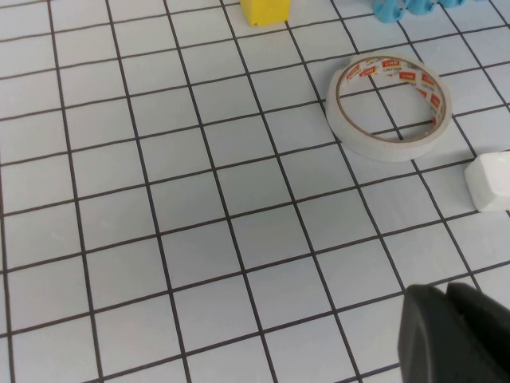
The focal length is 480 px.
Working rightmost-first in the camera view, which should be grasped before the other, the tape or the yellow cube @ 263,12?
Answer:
the tape
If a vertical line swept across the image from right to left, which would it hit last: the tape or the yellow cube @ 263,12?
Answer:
the yellow cube
